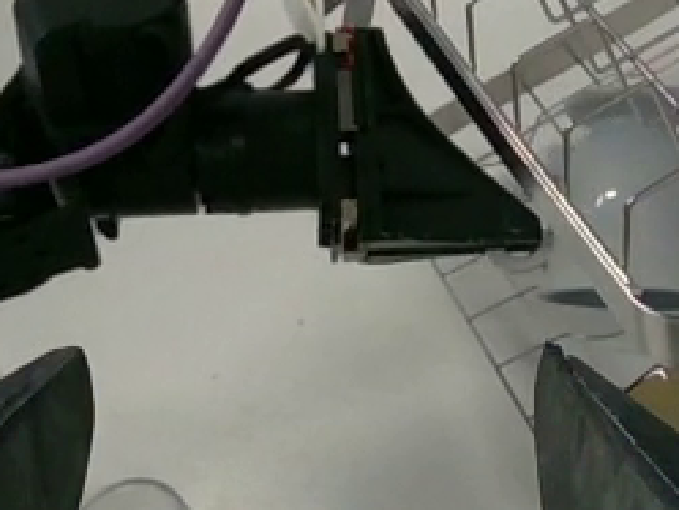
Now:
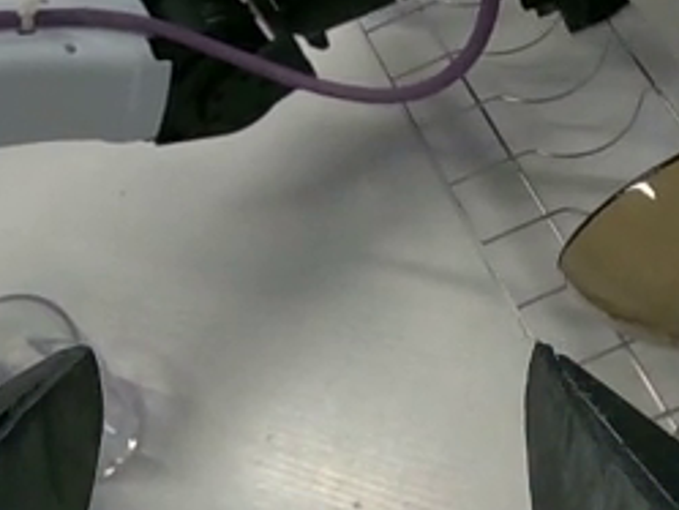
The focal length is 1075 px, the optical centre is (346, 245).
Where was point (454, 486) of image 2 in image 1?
out of view
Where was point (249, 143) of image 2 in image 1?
[317, 331]
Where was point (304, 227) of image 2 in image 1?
[374, 403]
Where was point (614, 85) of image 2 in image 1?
hidden
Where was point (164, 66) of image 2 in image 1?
moved
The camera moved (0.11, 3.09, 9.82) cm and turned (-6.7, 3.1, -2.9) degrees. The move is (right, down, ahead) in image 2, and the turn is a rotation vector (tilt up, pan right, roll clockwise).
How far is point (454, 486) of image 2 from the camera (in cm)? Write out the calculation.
Same point in image 1: out of view, so can't triangulate
Depth ~ 52.3 cm
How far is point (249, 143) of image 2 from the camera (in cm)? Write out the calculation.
Same point in image 1: (317, 331)
Lens distortion: small
Corrected for the turn = (317, 331) rotated by (6.7, -3.1, 2.9) degrees = (258, 202)
Parallax in y = 202 - 143 = 59 px
Pixels from centre = 202 - 245 = -43 px
Depth = (focal length * move down - pixels from centre * move ahead) / parallax = (1075 * 3.09 - (-43) * 9.82) / 59 = (3321.75 - (-422.26)) / 59 = 3744.01 / 59 = 63.5 cm
